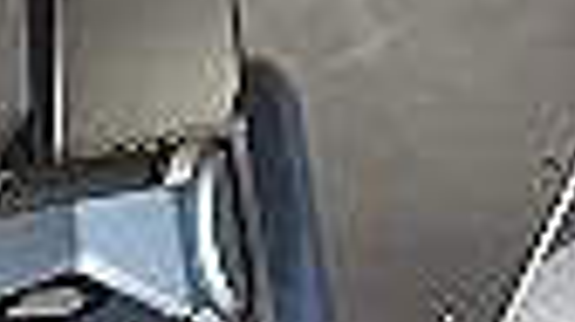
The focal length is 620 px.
<question>The surface at (414,243) is how far from the camera (cm)? No need to be exact. Don't use digits.</question>
<answer>thirty-nine centimetres</answer>
<question>Guess how far the surface at (345,154) is from the lens. [cm] No need to be exact. Don't use digits.</question>
<answer>forty-one centimetres</answer>
<question>Pick the farther one: the surface at (393,37) or the surface at (147,78).</question>
<answer>the surface at (147,78)</answer>
<question>What's farther from the viewpoint: the surface at (434,298) or the surface at (65,256)?</question>
<answer>the surface at (434,298)</answer>
<question>how far away is the surface at (174,318) from the camera in this shot
[cm] No need to be exact. Don't use digits.</question>
<answer>thirty-four centimetres</answer>
<question>distance the surface at (414,243) and the surface at (393,37)
[cm] No need to be exact. Don't use digits.</question>
<answer>thirteen centimetres</answer>
